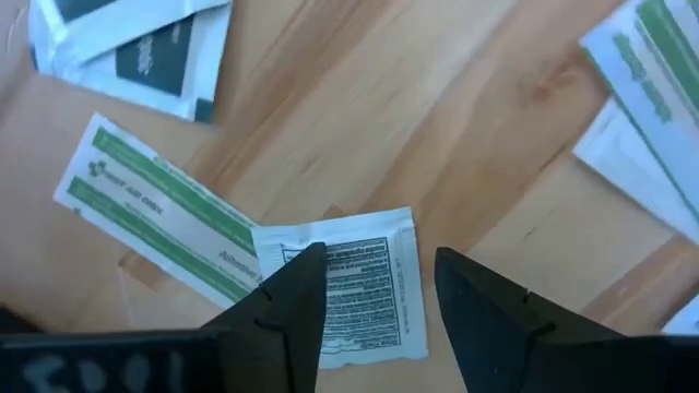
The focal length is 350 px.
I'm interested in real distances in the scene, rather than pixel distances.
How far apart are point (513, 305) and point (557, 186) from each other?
54 mm

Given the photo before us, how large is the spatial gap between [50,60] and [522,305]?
0.144 metres

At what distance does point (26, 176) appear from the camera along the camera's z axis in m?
0.117

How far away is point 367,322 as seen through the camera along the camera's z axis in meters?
0.124

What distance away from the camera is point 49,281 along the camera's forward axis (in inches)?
5.07

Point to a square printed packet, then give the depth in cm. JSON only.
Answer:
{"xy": [366, 295], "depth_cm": 12.1}

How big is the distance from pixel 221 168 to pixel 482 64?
0.275 feet

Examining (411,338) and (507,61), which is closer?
(507,61)

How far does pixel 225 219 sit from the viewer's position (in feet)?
0.383

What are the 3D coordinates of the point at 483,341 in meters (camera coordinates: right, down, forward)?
(0.028, 0.031, 0.076)

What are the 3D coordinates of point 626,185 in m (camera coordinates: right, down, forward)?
(0.082, -0.004, 0.105)

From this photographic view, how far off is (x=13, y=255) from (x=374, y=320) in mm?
132

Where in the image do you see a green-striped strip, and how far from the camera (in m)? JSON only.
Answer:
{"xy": [164, 213], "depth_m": 0.118}

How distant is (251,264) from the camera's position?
0.396ft

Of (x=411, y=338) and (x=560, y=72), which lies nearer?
(x=560, y=72)

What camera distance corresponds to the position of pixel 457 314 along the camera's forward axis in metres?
0.089

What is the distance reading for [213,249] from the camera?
12.0 centimetres

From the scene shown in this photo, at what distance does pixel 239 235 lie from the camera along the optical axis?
0.118 metres
